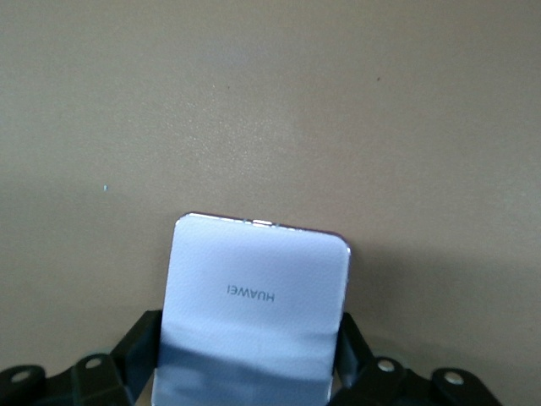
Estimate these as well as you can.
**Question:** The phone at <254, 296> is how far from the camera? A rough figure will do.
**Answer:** I'd estimate 13 cm.

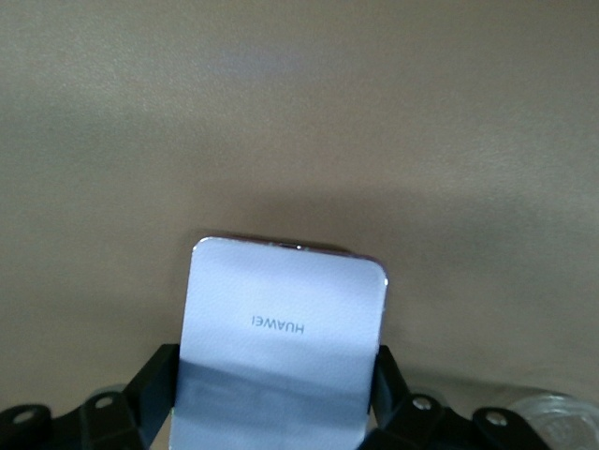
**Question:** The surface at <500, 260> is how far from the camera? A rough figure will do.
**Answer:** I'd estimate 15 cm.

